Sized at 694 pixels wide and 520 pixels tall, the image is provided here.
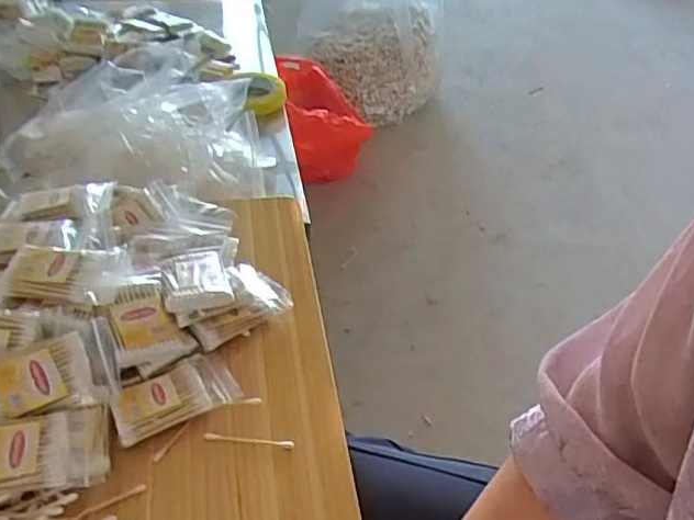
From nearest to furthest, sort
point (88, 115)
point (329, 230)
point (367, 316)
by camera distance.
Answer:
point (88, 115)
point (367, 316)
point (329, 230)

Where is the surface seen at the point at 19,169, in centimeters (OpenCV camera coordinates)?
(-40.5, -11.2, 82.0)

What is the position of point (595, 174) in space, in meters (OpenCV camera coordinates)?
(0.637, -0.218, 1.599)

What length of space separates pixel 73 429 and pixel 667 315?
428mm

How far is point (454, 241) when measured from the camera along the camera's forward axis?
142.2cm

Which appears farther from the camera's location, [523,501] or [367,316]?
[367,316]

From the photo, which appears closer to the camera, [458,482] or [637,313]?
[637,313]

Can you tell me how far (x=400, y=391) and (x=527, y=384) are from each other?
9.22 inches

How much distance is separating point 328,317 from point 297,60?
0.72 m

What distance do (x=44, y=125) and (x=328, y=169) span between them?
2.516ft

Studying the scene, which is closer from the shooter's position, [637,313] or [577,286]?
[637,313]

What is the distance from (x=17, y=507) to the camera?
468 millimetres

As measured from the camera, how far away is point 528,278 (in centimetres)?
135.2

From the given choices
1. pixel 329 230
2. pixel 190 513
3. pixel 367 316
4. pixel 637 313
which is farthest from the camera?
pixel 329 230

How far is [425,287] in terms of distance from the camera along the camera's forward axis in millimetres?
1322

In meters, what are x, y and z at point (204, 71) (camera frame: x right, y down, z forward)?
(-0.228, -0.303, 1.046)

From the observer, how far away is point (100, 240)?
2.085ft

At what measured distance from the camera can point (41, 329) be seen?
52.5 cm

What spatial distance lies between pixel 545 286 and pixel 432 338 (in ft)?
0.95

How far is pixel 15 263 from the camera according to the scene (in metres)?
0.56

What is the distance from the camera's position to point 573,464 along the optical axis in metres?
0.32

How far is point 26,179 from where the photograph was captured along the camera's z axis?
813mm

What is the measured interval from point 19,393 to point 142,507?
0.414 feet
